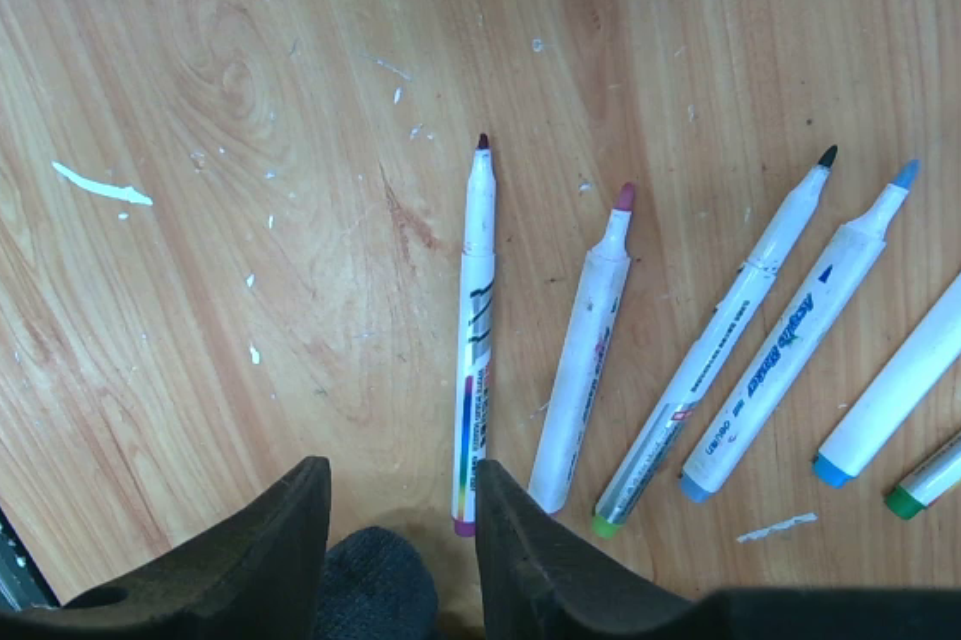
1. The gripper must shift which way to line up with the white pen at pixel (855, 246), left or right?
Right
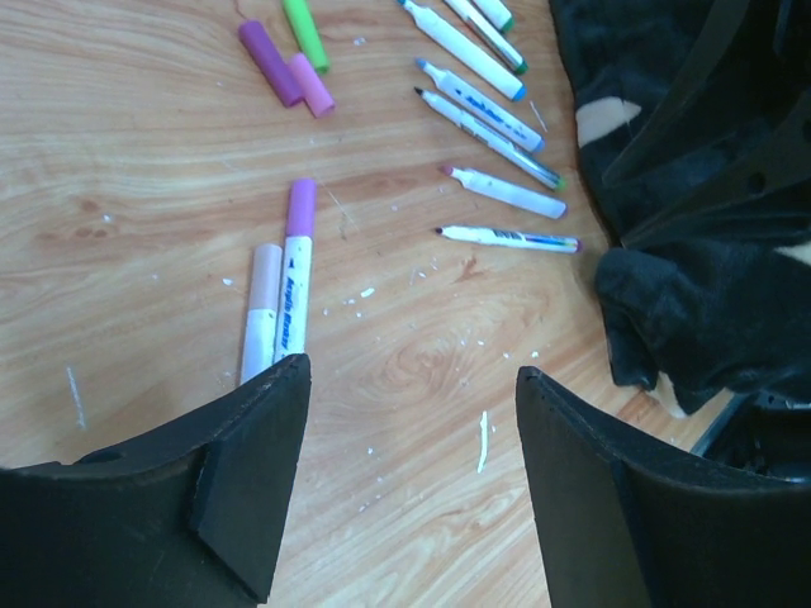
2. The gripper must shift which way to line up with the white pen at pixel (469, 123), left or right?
Right
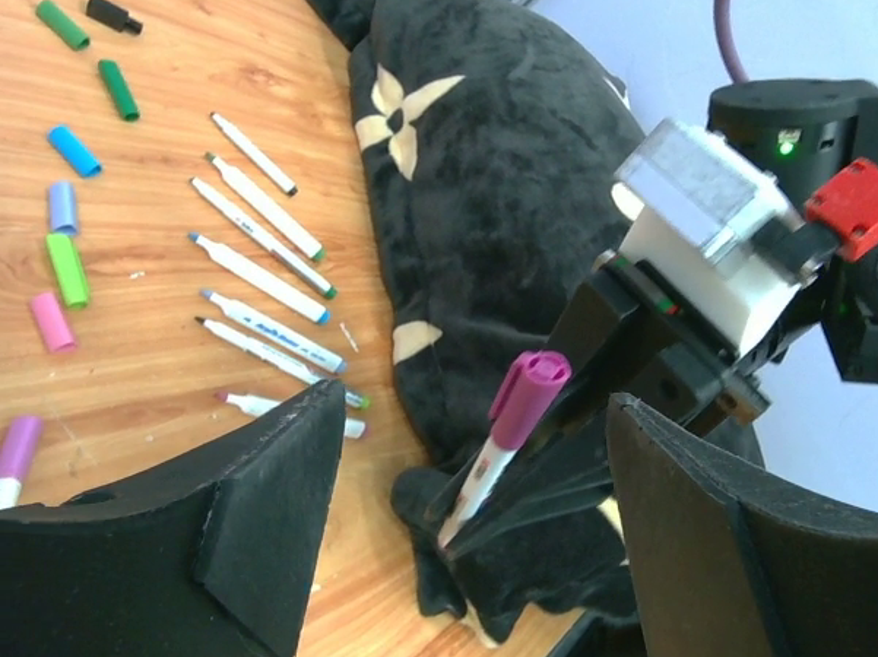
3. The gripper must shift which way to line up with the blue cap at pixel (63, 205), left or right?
Left
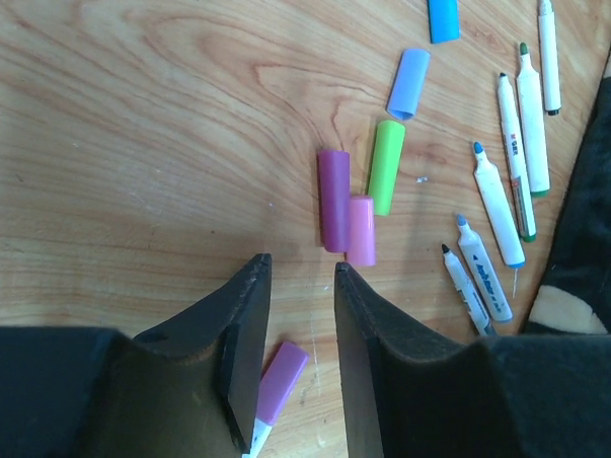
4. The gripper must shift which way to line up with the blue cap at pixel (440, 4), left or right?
Right
